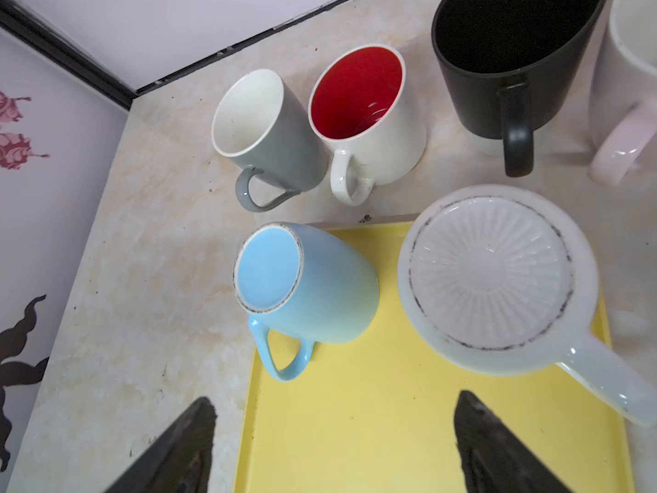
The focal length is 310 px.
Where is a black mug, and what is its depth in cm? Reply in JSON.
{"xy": [512, 24], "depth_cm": 21.8}
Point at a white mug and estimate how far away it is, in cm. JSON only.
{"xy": [383, 158], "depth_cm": 25.6}
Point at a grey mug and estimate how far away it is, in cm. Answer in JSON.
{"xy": [276, 150], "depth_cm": 26.3}
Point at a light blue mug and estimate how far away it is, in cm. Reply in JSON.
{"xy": [307, 285], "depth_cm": 19.0}
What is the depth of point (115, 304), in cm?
45.2
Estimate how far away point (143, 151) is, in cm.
55.0
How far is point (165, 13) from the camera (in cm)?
50.6
